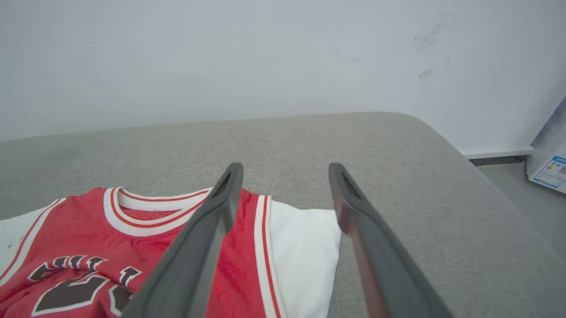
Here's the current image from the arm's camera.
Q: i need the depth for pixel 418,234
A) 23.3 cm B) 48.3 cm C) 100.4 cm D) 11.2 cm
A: A)
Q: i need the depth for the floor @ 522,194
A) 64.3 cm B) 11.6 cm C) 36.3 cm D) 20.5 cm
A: A)
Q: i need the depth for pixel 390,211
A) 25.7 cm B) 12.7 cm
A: A)
